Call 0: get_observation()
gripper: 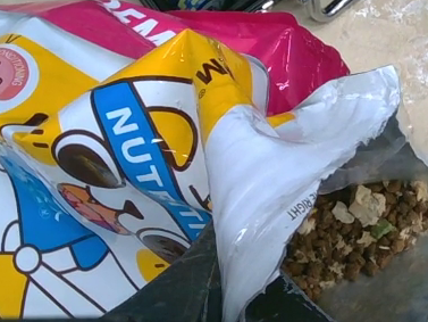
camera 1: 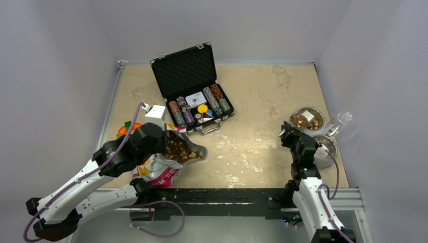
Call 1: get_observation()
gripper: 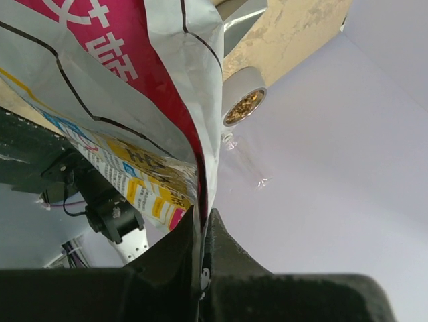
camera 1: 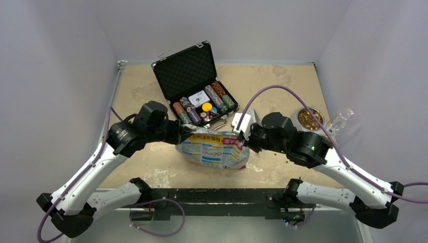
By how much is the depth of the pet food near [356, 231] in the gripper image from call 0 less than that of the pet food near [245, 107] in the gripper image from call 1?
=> 454 mm.
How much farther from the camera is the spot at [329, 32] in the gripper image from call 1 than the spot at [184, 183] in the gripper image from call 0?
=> 676 mm.
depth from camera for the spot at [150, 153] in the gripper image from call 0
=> ~130 mm.
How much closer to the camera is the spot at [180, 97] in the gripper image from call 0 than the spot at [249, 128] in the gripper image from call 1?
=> 725 mm.
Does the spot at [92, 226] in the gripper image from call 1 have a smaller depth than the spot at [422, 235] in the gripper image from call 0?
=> No.
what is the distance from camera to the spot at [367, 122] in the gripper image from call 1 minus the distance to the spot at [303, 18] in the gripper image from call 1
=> ~181 mm.
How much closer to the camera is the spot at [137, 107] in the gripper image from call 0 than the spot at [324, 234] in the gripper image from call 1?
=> 634 mm.
